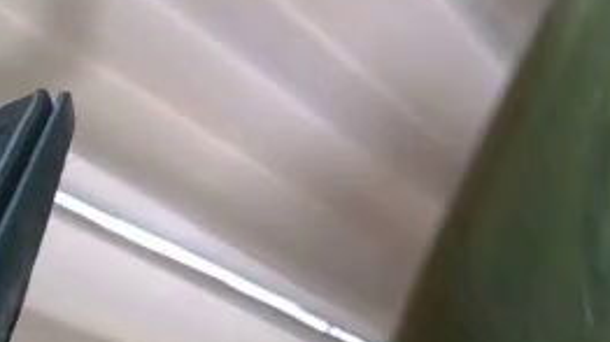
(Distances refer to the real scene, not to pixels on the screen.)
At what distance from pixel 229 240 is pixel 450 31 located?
355 mm

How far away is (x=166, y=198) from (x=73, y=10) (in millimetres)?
200

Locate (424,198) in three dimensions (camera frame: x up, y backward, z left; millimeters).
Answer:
(-33, -966, -150)

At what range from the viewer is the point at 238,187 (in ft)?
2.568

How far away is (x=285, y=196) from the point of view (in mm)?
829

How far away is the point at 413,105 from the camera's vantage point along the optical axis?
89.3cm

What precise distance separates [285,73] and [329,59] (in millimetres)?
57

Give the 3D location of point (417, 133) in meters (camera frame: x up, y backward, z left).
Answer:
(0.047, -0.915, -0.134)

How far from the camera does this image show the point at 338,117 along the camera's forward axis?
835mm

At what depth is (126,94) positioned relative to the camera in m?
0.670

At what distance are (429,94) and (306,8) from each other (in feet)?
0.720

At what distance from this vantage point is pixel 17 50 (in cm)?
59.1

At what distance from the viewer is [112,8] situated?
638 mm

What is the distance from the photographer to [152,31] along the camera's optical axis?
0.668 m

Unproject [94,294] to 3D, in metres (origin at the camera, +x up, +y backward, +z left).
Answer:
(-0.118, -0.730, 0.204)

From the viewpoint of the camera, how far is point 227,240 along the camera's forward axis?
0.787m

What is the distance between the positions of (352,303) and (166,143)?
1.202 feet

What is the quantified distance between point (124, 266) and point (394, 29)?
0.385 meters
